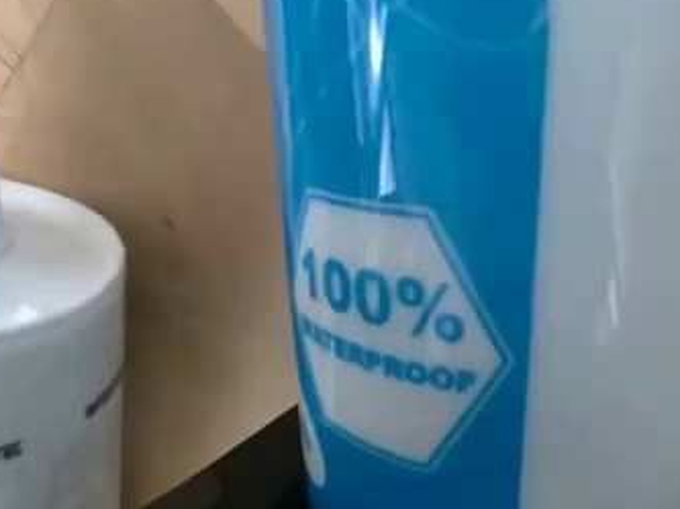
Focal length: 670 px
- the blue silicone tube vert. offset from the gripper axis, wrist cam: up: 3.7 cm
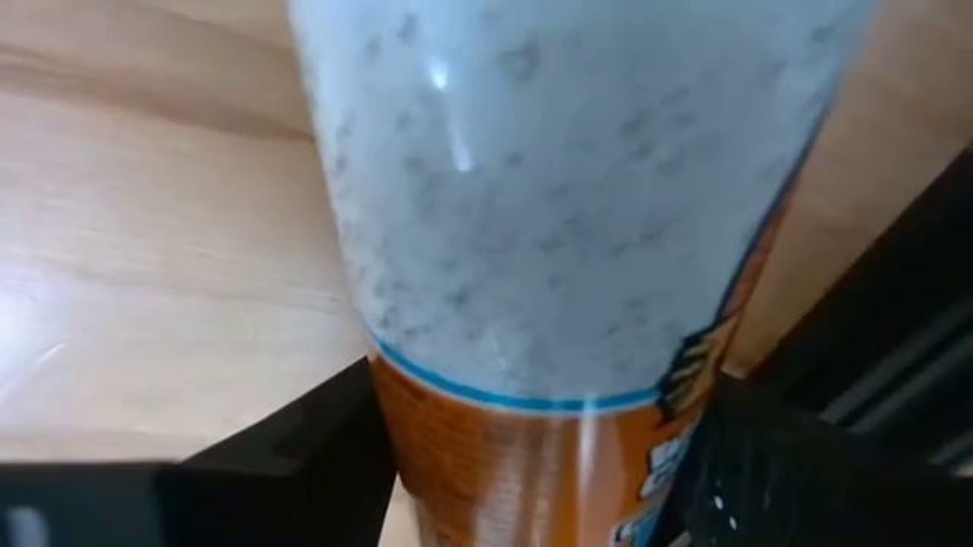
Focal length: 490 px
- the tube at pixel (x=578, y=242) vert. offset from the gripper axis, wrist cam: up: 4.1 cm
